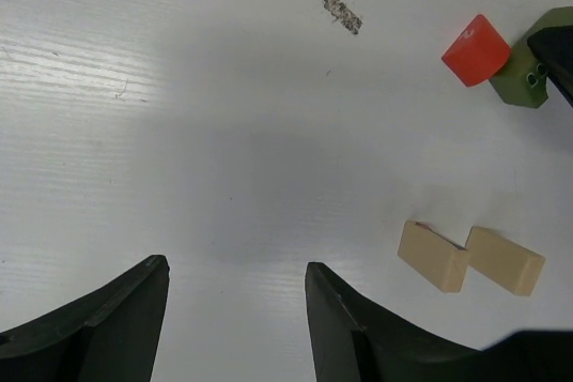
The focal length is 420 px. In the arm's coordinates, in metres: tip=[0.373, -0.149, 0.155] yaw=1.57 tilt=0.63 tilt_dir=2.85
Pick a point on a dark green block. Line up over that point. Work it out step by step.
Dark green block: at (519, 82)
Spot straight below the gripper: (201, 187)
Gap right in the image ≈ 0.203 m
Gap up in the image ≈ 0.068 m
Image right, in the arm's axes = (cos(yaw), sin(yaw)) = (cos(1.57), sin(1.57)) = (0.001, 1.000)
Image up, in the arm's axes = (-sin(yaw), cos(yaw)) = (-1.000, 0.001)
Move = gap right × image right + gap up × image up = 0.203 × (0.001, 1.000) + 0.068 × (-1.000, 0.001) = (-0.068, 0.203) m
Goal = tip + move = (0.373, -0.149) + (-0.068, 0.203) = (0.305, 0.054) m
Distance to move = √((-0.068)² + 0.203²) = 0.214 m
Already lined up (within 0.02 m)? 0.214 ≥ 0.02, so no
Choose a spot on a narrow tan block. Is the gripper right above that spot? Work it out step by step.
Narrow tan block: at (442, 261)
Spot straight below the gripper: (201, 187)
Gap right in the image ≈ 0.151 m
Gap up in the image ≈ -0.044 m
Image right, in the arm's axes = (cos(yaw), sin(yaw)) = (cos(1.57), sin(1.57)) = (0.001, 1.000)
Image up, in the arm's axes = (-sin(yaw), cos(yaw)) = (-1.000, 0.001)
Move = gap right × image right + gap up × image up = 0.151 × (0.001, 1.000) + (-0.044) × (-1.000, 0.001) = (0.044, 0.151) m
Goal = tip + move = (0.373, -0.149) + (0.044, 0.151) = (0.417, 0.002) m
Distance to move = √(0.044² + 0.151²) = 0.157 m
Lined up (within 0.02 m)? 0.157 ≥ 0.02, so no
